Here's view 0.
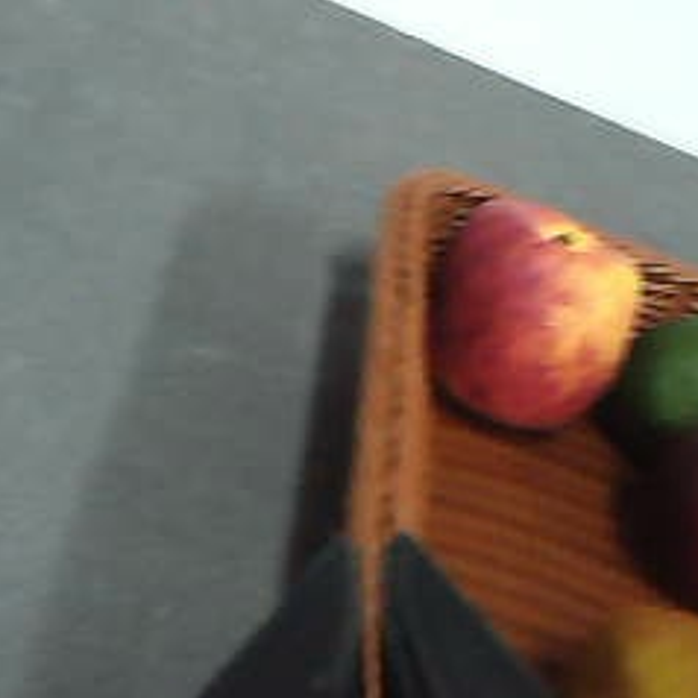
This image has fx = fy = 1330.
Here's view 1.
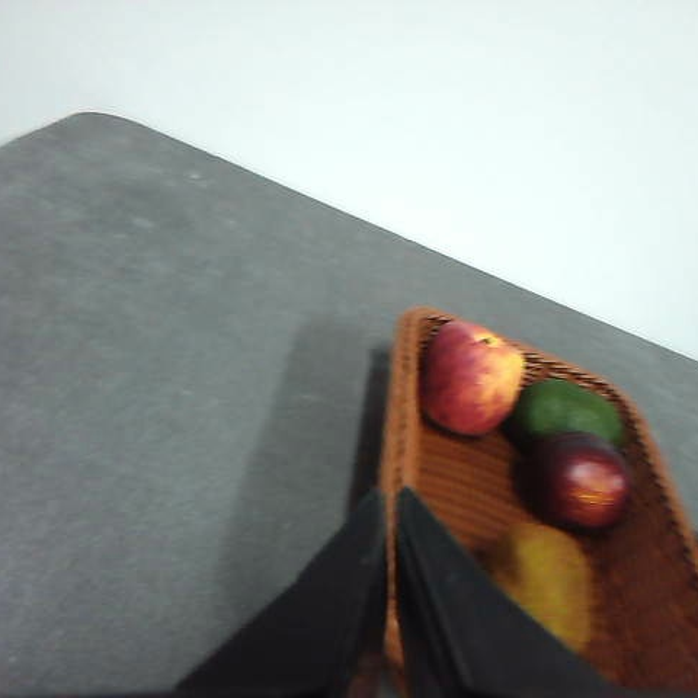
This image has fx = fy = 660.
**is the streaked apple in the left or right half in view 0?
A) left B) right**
B) right

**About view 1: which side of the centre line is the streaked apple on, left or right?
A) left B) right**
B) right

